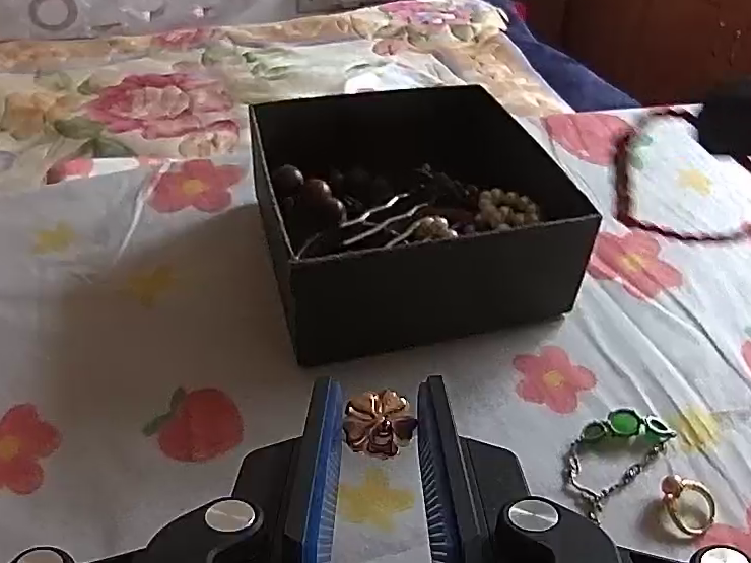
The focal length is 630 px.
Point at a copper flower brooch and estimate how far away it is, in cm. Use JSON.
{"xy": [378, 421], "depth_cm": 13.2}
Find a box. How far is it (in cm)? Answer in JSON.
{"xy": [428, 216], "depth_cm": 30.2}
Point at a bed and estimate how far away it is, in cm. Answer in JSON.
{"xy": [58, 363], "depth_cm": 24.1}
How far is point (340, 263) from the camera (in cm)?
21.8
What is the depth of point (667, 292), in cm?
29.4
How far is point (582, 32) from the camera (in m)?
1.87
